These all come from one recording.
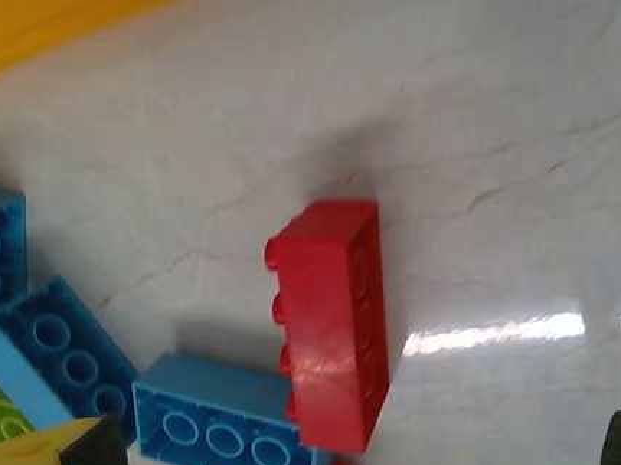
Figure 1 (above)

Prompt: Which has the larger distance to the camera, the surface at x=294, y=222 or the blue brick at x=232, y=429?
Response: the blue brick at x=232, y=429

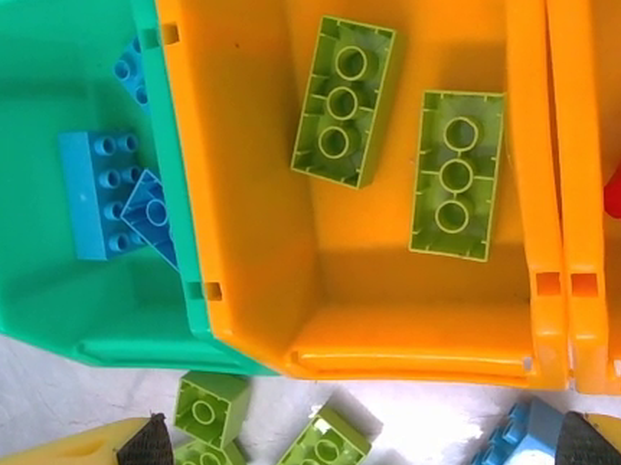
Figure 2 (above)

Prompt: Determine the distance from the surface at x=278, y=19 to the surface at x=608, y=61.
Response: 13.4 cm

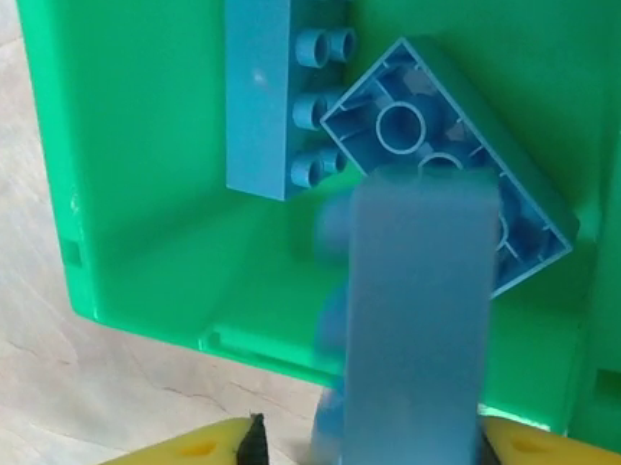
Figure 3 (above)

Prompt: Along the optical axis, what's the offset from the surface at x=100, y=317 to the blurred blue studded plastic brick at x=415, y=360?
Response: -5.9 cm

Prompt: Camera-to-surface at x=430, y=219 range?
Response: 7.0 cm

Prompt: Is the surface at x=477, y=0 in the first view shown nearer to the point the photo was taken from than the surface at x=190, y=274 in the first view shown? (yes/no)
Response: yes

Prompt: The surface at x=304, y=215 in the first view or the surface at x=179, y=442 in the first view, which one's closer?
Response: the surface at x=304, y=215 in the first view

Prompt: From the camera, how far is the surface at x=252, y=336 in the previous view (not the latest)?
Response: 21.4 cm

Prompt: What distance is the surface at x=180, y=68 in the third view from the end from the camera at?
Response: 16.7 cm

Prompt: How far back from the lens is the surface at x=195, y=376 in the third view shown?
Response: 25.0 cm

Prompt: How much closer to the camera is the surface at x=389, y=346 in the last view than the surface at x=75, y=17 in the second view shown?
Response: 17.2 cm

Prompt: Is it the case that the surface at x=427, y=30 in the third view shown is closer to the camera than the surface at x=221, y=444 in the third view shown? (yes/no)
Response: no

